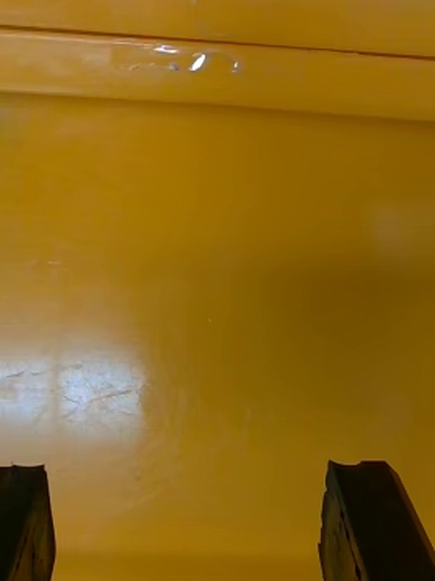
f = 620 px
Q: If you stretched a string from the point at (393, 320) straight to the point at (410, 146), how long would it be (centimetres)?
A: roughly 7.2 centimetres
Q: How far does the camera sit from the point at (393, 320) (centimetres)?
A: roughly 25.5 centimetres
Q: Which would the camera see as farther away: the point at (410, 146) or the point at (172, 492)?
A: the point at (172, 492)
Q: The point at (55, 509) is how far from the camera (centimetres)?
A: roughly 29.2 centimetres
